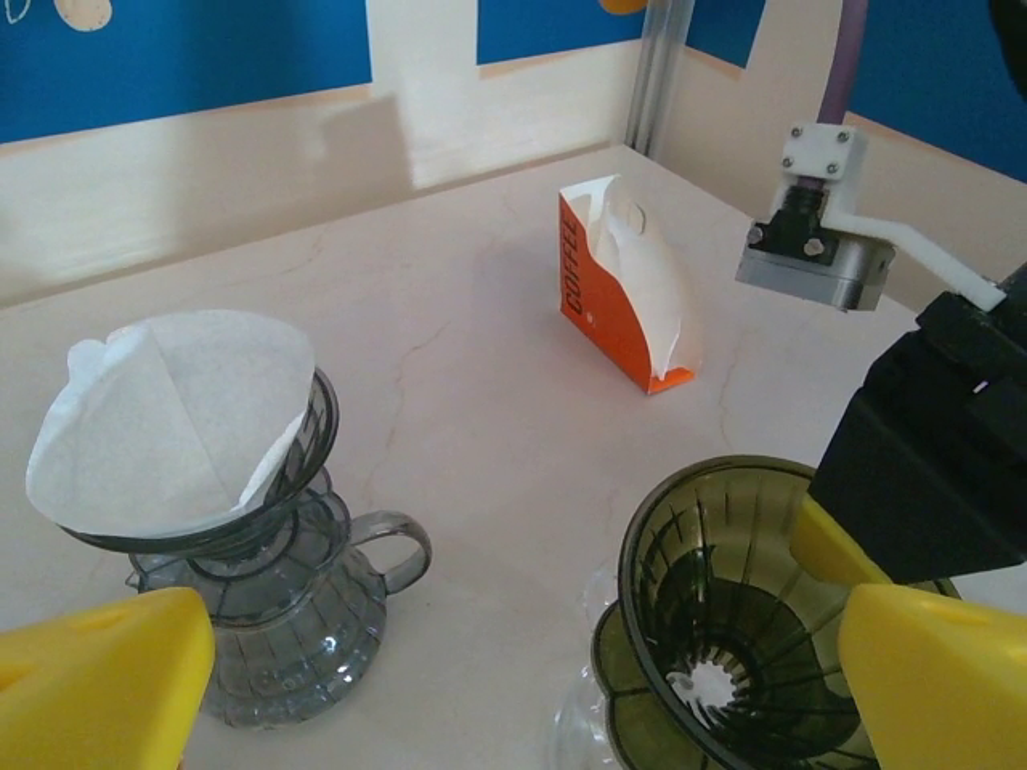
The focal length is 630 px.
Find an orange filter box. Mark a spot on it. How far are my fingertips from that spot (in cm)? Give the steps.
Where the fingertips would meet: at (524, 618), depth ≈ 9.4 cm
Orange filter box: at (618, 297), depth ≈ 48.3 cm
Ahead = object depth - fingertip depth = 48.3 - 9.4 = 38.9 cm
Right of the fingertips ≈ 7.8 cm
Down from the fingertips ≈ -10.1 cm
Total distance = √(ahead² + right² + down²) = √(38.9² + 7.8² + (-10.1)²) = 40.9 cm
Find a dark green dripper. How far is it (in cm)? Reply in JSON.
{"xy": [742, 597], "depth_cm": 24.0}
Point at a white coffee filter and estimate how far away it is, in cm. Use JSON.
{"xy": [169, 421], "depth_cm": 26.0}
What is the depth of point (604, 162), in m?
0.82
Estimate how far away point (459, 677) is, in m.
0.35
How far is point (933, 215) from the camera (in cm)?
63.6
